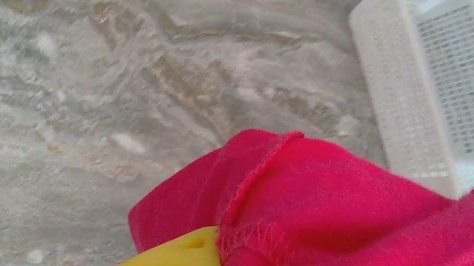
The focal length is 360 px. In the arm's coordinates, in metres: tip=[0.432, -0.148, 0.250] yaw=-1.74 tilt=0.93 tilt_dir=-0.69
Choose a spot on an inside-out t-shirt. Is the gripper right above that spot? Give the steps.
Inside-out t-shirt: at (324, 231)
Where the gripper would land: (224, 248)
Error right in the image ≈ 0.008 m
Error up in the image ≈ 0.003 m
Image right, in the arm's axes = (cos(yaw), sin(yaw)) = (cos(-1.74), sin(-1.74)) = (-0.168, -0.986)
Image up, in the arm's axes = (-sin(yaw), cos(yaw)) = (0.986, -0.168)
Move = error right × image right + error up × image up = 0.008 × (-0.168, -0.986) + 0.003 × (0.986, -0.168) = (0.002, -0.008) m
New position = tip + move = (0.432, -0.148) + (0.002, -0.008) = (0.434, -0.156) m
Length of the move = √(0.002² + (-0.008)²) = 0.008 m
Lined up (within 0.02 m)? 0.008 < 0.02, so yes
